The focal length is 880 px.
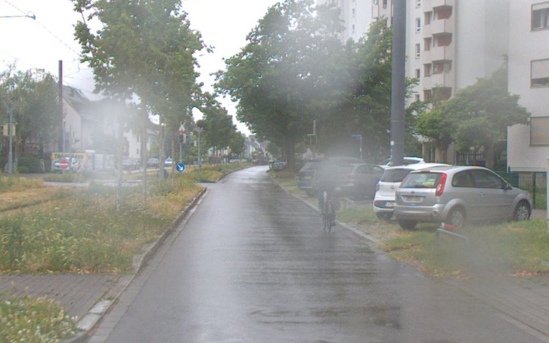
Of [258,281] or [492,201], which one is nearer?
[258,281]

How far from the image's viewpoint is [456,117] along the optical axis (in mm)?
43105

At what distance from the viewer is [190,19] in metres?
30.0

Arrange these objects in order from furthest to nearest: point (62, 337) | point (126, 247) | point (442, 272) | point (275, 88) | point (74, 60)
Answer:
point (275, 88), point (74, 60), point (126, 247), point (442, 272), point (62, 337)

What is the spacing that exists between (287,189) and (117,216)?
27551mm

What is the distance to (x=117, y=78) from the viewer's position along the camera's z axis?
19.3 m

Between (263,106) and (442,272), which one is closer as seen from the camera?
(442,272)

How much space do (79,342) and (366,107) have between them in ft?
225

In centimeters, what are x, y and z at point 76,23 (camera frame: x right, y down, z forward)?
(-426, -304, 1929)

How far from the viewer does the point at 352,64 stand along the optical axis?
246 ft

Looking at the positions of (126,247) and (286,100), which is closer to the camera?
(126,247)

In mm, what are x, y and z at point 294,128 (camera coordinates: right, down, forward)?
(1792, -3723, 79227)

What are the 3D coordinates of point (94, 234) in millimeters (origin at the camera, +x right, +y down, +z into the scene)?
(-2921, 970, 14608)

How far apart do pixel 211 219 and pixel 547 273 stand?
11.3m

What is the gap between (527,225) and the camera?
17.9m

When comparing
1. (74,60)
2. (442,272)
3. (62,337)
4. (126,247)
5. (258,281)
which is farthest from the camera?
(74,60)

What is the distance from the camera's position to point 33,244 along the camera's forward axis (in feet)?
42.0

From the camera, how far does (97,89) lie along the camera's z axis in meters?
19.0

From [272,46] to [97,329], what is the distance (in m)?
69.7

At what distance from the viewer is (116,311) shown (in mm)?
8937

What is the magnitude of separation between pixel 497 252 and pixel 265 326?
6014 mm

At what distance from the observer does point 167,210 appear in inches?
835

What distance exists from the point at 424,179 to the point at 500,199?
6.76 ft
